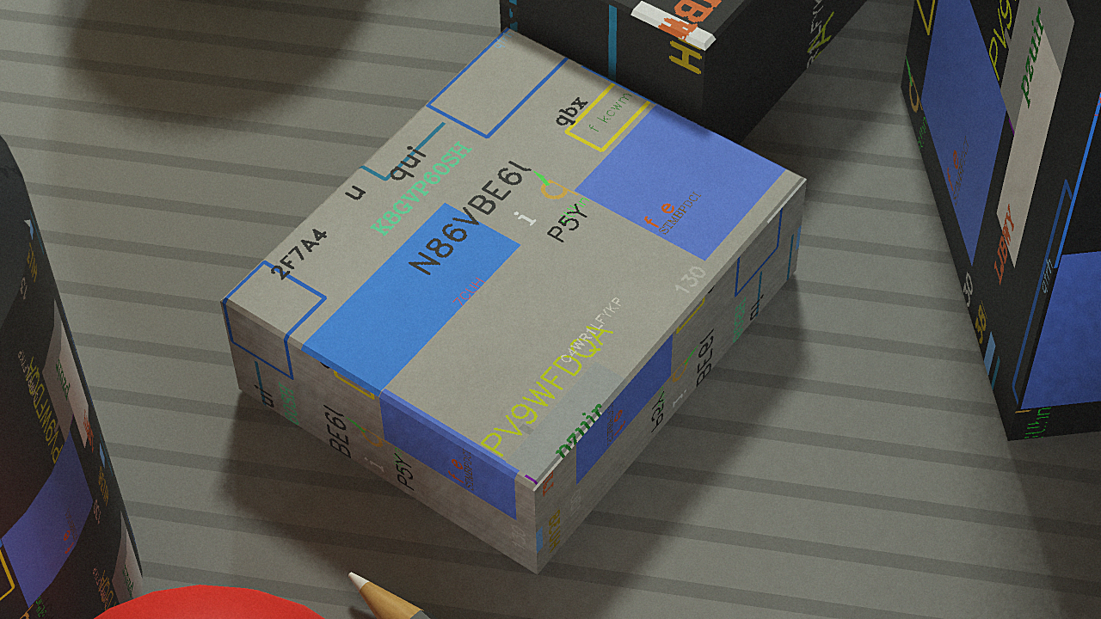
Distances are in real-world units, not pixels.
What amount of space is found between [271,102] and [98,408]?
0.269 feet

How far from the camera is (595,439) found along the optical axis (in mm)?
367

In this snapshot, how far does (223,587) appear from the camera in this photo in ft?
1.05

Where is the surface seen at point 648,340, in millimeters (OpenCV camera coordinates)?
(17, 5, 372)

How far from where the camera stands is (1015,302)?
0.38 m

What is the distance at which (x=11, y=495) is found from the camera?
0.989 feet

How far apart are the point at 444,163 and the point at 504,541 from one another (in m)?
0.07

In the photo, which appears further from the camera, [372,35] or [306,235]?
[372,35]

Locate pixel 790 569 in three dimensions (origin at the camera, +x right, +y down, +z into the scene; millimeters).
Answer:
(42, 45, 376)

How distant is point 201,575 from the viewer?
1.236 ft

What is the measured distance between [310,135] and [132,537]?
10.8 cm

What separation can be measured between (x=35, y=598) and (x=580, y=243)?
0.389 feet

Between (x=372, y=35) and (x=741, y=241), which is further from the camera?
(x=372, y=35)

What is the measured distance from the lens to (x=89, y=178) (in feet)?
1.43

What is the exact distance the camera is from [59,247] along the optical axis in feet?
1.39

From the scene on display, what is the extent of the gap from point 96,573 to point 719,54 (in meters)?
0.15

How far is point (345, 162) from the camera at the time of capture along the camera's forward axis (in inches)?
17.19

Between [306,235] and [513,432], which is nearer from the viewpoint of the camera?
[513,432]

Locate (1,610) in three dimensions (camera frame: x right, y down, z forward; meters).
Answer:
(-0.080, 0.044, 0.313)

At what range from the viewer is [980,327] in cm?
40.2

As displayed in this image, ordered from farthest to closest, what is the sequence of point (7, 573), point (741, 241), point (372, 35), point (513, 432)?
point (372, 35) > point (741, 241) > point (513, 432) > point (7, 573)

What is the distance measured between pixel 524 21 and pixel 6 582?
16.7cm

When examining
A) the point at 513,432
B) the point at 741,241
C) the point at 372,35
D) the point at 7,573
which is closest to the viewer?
the point at 7,573
